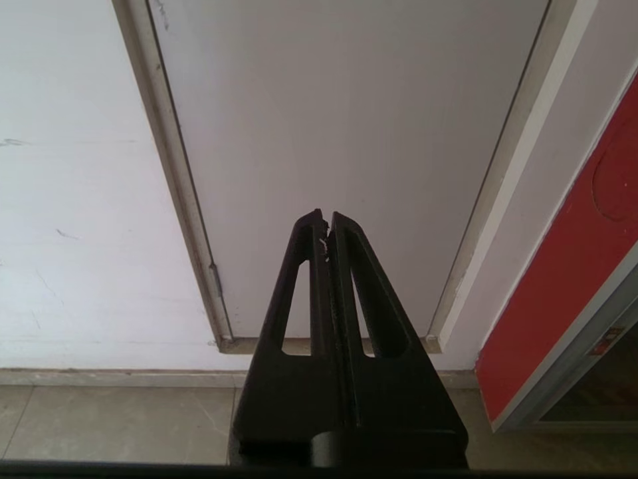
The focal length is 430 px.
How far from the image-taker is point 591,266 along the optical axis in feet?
2.198

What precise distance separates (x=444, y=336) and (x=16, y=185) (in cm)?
95.7

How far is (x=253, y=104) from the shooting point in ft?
2.101

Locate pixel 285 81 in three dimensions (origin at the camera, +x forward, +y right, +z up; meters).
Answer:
(0.617, -0.049, 0.225)

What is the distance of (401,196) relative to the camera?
776mm

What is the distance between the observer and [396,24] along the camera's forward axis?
0.567m

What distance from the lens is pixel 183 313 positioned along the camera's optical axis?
0.969 metres

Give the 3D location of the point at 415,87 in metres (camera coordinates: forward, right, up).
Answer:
(0.630, 0.136, 0.217)

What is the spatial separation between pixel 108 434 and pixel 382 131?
1054mm

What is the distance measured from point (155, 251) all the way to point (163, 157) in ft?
0.721

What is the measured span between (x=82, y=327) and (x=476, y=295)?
2.990 ft

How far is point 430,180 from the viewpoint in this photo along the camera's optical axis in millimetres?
753

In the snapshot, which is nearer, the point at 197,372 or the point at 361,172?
the point at 361,172

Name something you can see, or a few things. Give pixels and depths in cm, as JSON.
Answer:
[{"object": "white panel", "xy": [340, 134], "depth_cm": 68.1}, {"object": "tiled floor", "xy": [48, 426], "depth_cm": 112.7}]

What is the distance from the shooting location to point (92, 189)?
70.5 centimetres

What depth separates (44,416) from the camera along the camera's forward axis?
45.07 inches

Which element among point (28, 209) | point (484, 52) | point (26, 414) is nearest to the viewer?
point (484, 52)

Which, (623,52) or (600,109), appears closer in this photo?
(623,52)
